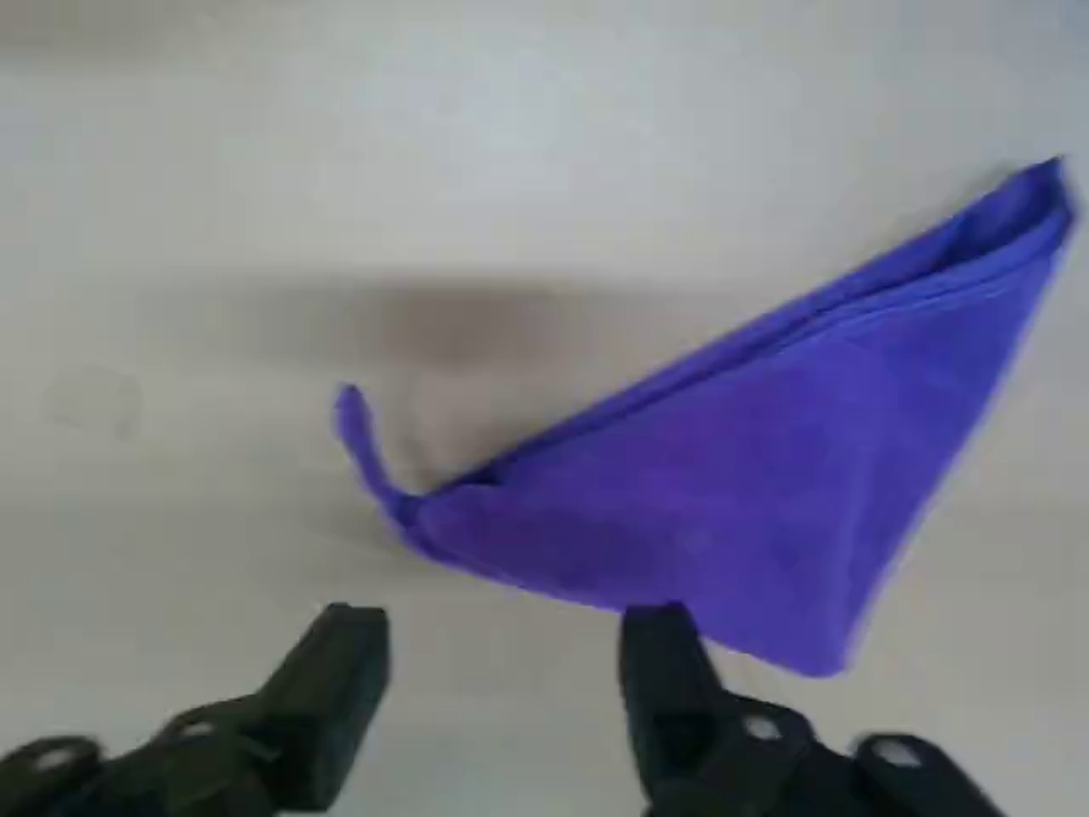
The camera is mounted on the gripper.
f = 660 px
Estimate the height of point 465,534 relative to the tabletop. Approximately 1.6 cm
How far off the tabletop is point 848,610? Approximately 1.9 cm
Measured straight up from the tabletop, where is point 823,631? Approximately 1.8 cm
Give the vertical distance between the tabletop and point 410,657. Approximately 0.0 cm
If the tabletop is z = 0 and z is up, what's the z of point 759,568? Approximately 1.6 cm
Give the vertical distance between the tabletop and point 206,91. Approximately 0.0 cm
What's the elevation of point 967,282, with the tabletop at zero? Approximately 2.3 cm
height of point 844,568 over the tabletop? Approximately 2.1 cm
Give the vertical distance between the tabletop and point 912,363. Approximately 1.6 cm
